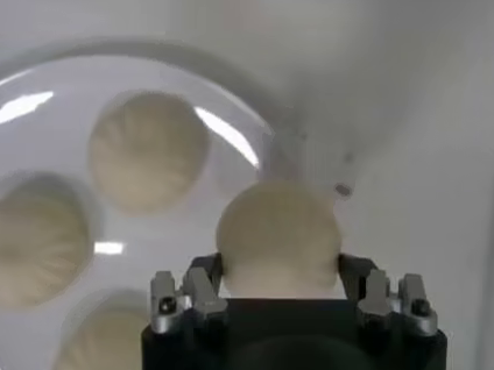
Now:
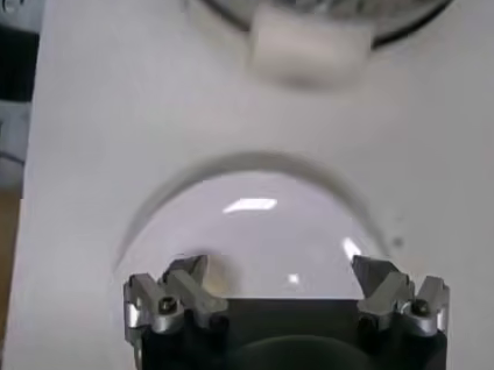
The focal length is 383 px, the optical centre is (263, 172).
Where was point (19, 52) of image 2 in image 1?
out of view
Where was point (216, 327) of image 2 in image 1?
on the gripper
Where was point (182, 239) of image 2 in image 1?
[5, 174]
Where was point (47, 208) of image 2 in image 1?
out of view
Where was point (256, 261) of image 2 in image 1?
[107, 220]
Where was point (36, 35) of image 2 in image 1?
out of view
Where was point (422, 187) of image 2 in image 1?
[335, 165]
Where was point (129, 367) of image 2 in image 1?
out of view
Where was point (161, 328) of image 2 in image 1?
on the gripper
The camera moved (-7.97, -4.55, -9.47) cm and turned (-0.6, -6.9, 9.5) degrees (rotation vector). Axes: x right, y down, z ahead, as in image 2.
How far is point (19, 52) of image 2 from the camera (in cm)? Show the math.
Same point in image 1: out of view, so can't triangulate
Depth by eye ≈ 86.1 cm
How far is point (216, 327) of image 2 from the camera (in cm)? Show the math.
Same point in image 1: it moves with the camera, so can't triangulate
Depth by eye ≈ 14.5 cm
